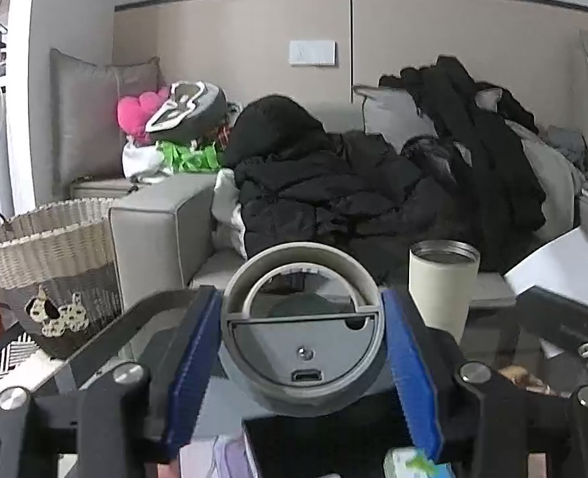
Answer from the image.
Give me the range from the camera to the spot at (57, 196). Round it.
1.3 m.
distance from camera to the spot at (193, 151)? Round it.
1.3 m.
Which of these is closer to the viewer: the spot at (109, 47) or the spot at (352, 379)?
The spot at (352, 379).
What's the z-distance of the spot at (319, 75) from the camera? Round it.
1.4 m.
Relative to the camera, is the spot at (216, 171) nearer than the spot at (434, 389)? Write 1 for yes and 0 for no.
0
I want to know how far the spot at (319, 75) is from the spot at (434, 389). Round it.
1.5 m.
